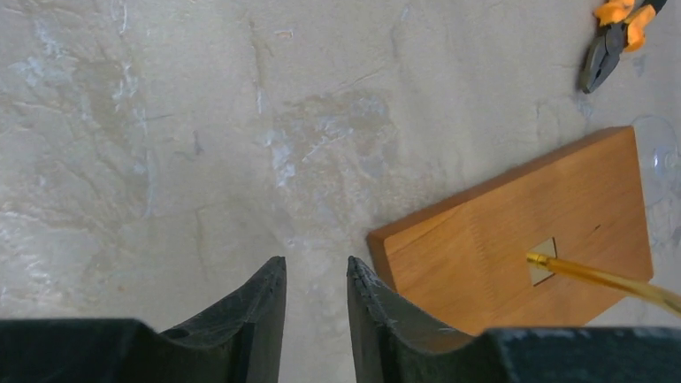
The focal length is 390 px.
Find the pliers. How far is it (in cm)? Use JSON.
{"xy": [619, 36], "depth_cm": 26.7}
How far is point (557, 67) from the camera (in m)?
0.263
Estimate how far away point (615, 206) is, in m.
0.265
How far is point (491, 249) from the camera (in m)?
0.227
